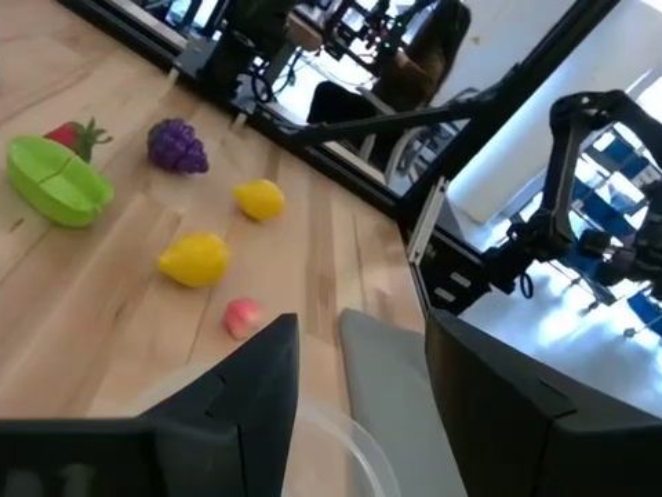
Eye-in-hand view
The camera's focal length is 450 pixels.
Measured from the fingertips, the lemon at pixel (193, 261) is 9.6 inches away.
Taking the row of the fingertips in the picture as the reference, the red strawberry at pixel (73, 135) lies above it.
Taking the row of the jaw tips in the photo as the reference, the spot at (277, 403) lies below it.
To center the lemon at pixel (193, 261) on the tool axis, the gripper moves 4.1 inches left and 2.5 inches down.
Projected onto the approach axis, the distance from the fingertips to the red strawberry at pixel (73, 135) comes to 10.5 inches.
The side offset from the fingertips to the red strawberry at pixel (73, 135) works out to 8.1 inches left.
